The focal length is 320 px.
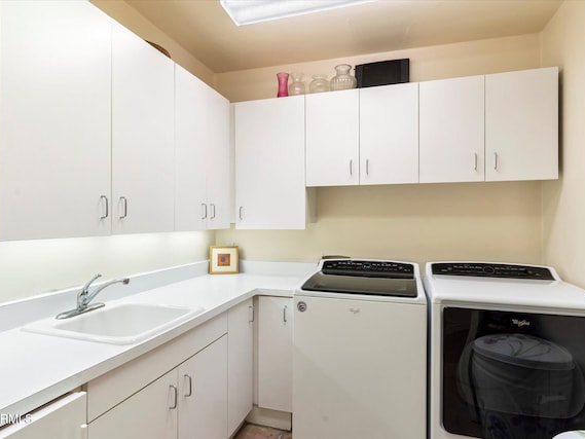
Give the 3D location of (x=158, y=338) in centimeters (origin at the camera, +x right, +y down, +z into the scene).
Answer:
(-52, 46, 124)

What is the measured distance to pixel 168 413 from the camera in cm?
133

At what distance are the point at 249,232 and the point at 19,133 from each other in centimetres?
183

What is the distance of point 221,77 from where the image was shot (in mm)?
2820

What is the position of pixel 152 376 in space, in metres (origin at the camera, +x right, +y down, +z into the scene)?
(-0.54, 0.61, 1.25)

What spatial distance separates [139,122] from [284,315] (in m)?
1.39

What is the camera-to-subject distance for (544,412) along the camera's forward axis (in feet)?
4.65

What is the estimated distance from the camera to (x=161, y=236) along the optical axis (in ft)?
7.15

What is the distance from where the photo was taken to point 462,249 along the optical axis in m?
2.30

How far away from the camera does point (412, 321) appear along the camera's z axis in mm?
1649

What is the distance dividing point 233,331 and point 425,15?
2.22 metres

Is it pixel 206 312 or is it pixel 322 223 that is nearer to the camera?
pixel 206 312

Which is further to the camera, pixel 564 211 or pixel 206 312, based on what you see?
pixel 564 211

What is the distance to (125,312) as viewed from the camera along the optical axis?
167 centimetres

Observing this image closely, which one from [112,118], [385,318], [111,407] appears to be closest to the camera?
[111,407]

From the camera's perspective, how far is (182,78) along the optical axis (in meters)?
1.90

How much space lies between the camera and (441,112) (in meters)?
2.05

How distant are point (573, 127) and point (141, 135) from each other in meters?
2.29

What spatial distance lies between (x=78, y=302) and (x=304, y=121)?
174 cm

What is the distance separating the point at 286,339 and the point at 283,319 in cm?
13

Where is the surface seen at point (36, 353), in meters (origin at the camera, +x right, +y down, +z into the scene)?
(-0.86, 0.45, 1.07)

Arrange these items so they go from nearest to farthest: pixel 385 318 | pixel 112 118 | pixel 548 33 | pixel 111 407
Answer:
pixel 111 407 < pixel 112 118 < pixel 385 318 < pixel 548 33

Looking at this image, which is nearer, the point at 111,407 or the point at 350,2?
the point at 111,407
